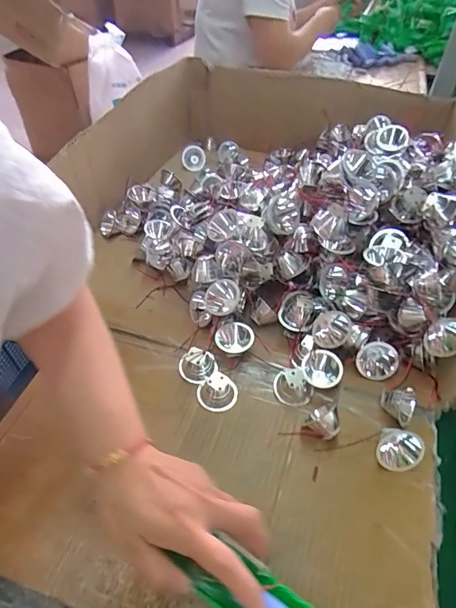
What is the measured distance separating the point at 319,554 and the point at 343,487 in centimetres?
6.4

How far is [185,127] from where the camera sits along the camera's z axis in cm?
79.6

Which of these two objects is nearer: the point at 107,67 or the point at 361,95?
the point at 361,95

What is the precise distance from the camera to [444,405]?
388 millimetres

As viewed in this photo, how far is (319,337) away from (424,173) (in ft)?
0.75

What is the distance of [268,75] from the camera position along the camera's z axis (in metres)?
0.71

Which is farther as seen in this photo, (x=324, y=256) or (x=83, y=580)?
(x=324, y=256)

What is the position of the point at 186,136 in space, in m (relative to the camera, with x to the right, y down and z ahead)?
(-0.082, -0.329, 0.809)

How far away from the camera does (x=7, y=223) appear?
0.21m

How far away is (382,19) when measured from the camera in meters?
1.12

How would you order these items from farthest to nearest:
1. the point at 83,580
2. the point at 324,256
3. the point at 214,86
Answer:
the point at 214,86 > the point at 324,256 > the point at 83,580

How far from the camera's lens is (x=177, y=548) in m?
0.26

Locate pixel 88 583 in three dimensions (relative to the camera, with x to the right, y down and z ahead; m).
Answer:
(-0.113, 0.228, 0.299)

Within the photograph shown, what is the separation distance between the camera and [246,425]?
399mm

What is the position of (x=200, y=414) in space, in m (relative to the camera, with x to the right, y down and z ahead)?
(-0.029, 0.120, 0.409)

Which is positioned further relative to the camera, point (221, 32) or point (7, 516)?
point (221, 32)

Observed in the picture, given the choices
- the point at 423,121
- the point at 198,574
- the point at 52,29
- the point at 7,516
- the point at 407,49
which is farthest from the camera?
the point at 52,29

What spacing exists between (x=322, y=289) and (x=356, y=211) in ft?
0.32

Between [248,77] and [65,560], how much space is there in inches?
29.50

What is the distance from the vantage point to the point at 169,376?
0.44 m

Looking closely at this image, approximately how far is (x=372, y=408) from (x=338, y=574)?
16.9cm

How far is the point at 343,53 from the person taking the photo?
1.07 metres

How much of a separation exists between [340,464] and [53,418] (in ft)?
0.96
